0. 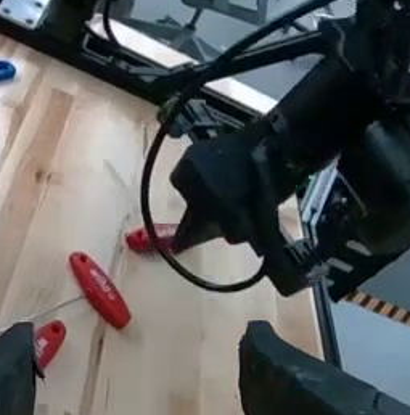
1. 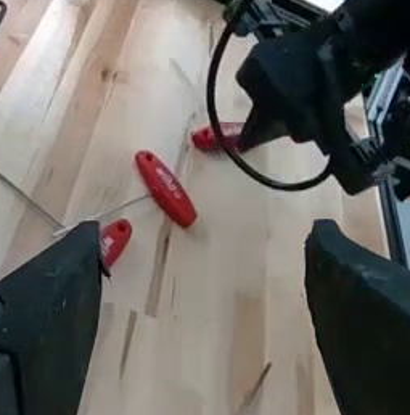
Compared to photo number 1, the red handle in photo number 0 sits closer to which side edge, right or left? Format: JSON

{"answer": "left"}

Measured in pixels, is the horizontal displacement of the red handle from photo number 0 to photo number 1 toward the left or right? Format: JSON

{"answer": "right"}

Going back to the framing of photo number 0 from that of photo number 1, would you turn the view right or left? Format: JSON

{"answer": "right"}

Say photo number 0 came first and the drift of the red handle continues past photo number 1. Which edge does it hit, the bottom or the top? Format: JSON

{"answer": "the top"}

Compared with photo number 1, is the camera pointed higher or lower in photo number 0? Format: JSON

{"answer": "higher"}

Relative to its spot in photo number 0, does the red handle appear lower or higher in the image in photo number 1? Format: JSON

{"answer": "higher"}

